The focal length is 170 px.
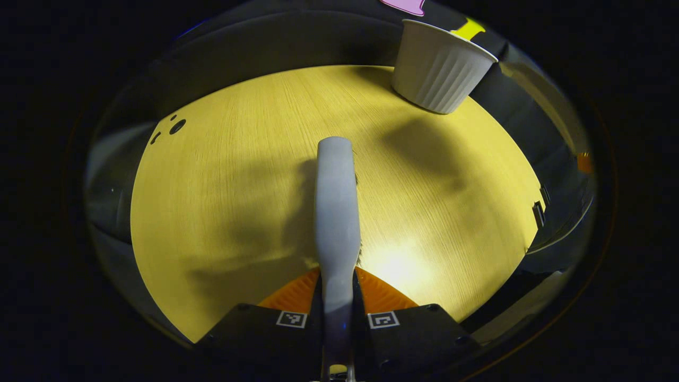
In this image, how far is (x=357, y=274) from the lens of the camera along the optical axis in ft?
0.390

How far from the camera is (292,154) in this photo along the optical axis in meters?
0.190

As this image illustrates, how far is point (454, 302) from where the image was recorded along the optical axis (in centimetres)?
14.4

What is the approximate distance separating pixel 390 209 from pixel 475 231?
0.477ft

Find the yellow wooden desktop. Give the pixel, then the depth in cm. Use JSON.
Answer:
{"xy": [223, 185], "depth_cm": 16.5}

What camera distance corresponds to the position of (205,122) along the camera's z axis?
0.657ft

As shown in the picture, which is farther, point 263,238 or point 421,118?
point 421,118

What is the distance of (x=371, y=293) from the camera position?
0.093 meters

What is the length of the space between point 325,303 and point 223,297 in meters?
0.132

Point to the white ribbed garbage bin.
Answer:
(440,68)

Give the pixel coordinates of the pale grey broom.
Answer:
(336, 212)

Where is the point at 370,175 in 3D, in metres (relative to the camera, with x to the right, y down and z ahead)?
(0.037, -0.024, 0.193)

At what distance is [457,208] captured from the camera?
19.0 centimetres

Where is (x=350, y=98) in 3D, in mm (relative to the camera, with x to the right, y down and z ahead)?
(20, -184, 247)

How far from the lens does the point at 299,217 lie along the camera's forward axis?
16.5 cm

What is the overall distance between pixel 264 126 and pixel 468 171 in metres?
0.323

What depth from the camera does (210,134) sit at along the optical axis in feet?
0.625

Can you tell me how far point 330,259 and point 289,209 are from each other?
0.081 meters

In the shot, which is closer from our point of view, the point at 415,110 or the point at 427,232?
the point at 427,232

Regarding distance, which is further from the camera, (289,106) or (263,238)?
(289,106)
